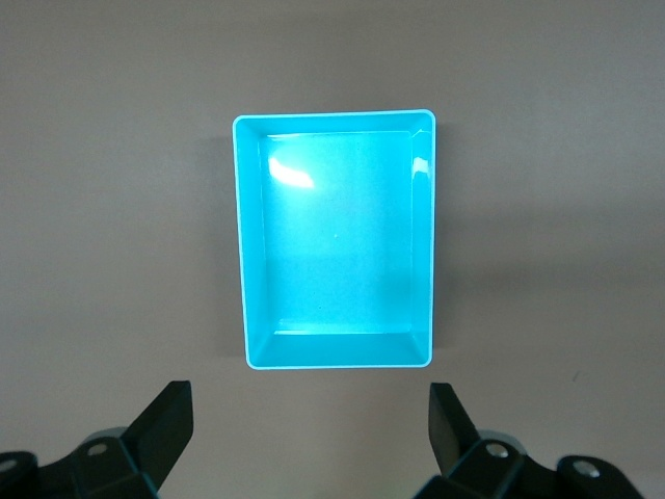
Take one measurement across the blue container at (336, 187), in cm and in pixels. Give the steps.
Actual size ≈ 32.2 cm
Opposite edges: (333, 113), (338, 367)
Size in the image = sqrt((338 - 333)^2 + (367 - 113)^2) = 254 px
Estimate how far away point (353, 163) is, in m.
0.579
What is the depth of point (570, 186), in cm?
58.0
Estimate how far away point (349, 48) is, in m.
0.553
